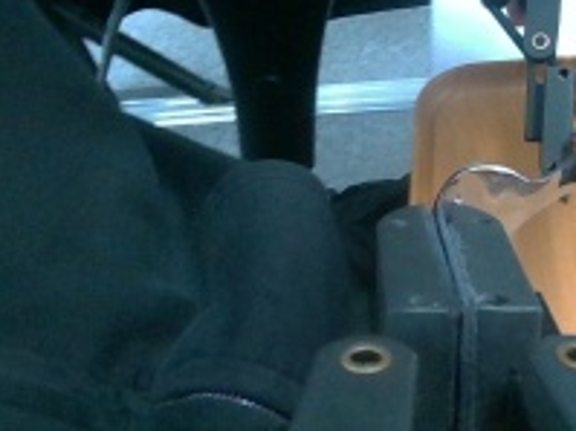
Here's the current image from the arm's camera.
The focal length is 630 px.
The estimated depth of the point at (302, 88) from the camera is 0.531 m.
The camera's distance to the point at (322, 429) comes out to 0.061 m.
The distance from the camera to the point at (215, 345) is 0.233 m.
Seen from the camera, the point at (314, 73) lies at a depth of 0.529 m.
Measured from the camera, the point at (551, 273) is 0.249 m away.
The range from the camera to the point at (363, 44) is 1.765 m.
